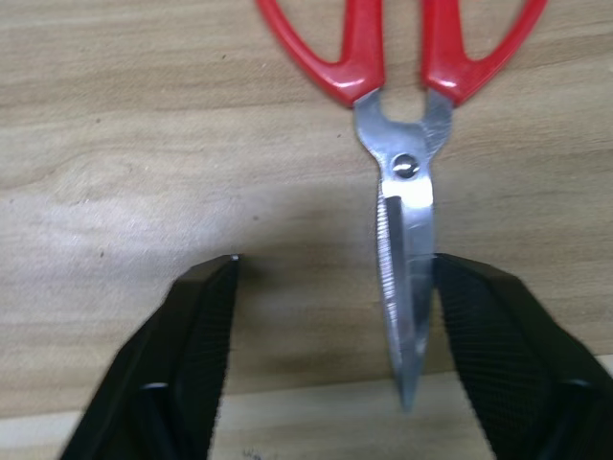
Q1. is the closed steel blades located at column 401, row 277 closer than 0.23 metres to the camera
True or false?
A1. True

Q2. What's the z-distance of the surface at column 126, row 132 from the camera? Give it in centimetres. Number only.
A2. 10.3

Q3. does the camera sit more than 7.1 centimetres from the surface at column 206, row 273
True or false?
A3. True

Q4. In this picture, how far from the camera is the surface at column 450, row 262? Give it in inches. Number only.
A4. 3.7

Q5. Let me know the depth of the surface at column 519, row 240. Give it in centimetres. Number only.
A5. 10.5

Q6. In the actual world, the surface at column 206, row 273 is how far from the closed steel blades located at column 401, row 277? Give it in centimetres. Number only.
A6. 5.0

